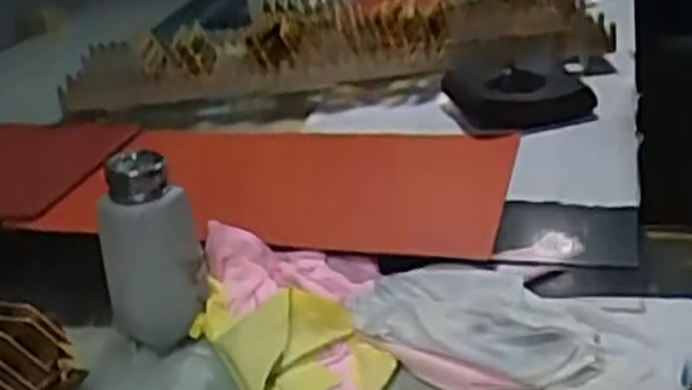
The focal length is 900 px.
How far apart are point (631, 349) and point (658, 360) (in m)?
0.02

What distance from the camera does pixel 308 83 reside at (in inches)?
39.28

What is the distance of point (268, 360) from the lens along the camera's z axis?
55.5cm

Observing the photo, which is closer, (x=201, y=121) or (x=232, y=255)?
(x=232, y=255)

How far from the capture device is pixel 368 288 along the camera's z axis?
624 mm

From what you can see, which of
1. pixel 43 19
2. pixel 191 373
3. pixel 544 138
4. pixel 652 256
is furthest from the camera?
pixel 43 19

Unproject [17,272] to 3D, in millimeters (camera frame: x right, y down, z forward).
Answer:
(-289, 68, 778)

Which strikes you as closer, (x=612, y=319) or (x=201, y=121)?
(x=612, y=319)

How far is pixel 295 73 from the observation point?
1.00m

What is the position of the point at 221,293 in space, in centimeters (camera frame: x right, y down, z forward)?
(-8.8, 7.0, 63.1)

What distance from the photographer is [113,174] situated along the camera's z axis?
57.6cm

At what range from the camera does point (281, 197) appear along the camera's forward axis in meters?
0.79

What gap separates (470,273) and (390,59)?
37.1 centimetres

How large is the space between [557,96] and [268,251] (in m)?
0.30

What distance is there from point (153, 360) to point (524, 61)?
511mm

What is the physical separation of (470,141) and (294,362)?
32.6 centimetres

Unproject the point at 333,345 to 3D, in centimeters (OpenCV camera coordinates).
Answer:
(-0.8, 9.7, 57.8)

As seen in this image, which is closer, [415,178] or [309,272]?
[309,272]

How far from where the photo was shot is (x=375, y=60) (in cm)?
93.5

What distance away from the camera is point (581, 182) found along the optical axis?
0.85 m

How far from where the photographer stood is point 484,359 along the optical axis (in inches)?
21.20

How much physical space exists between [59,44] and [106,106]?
0.32 m

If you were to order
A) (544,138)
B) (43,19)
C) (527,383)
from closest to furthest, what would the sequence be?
(527,383)
(544,138)
(43,19)
